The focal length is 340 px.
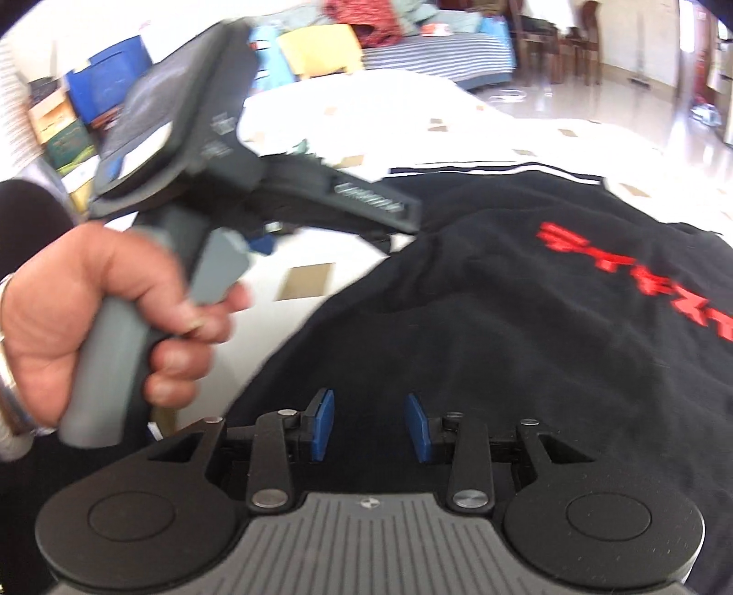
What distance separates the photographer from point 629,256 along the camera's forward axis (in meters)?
0.23

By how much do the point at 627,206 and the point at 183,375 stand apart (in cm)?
39.2

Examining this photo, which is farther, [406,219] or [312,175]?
[406,219]

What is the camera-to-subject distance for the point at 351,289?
0.843 feet

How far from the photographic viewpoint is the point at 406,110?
72.6 centimetres

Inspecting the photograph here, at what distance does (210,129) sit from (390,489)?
0.587 ft

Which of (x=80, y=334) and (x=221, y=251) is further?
(x=221, y=251)

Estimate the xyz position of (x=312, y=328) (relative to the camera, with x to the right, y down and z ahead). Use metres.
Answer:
(-0.039, 0.008, 0.235)

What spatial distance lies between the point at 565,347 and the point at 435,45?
1.64 metres

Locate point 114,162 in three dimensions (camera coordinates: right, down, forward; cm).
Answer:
(-11.2, -6.9, 10.8)

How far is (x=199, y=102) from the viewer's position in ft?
0.31

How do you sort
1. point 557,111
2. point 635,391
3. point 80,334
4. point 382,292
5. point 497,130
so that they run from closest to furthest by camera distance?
point 80,334
point 635,391
point 382,292
point 497,130
point 557,111

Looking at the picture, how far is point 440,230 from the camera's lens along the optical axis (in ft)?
0.93

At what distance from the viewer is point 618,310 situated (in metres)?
0.20

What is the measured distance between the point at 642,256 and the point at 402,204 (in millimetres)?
233

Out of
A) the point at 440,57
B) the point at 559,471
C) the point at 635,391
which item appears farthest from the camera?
the point at 440,57

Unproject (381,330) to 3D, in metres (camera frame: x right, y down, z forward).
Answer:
(0.009, 0.009, 0.227)

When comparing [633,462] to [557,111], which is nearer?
[633,462]

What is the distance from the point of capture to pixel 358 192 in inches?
5.81

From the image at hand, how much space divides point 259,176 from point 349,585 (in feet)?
0.45

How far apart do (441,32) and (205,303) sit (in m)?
2.01

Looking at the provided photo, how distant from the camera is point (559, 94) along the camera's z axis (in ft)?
5.61

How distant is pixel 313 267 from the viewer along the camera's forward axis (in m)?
0.29
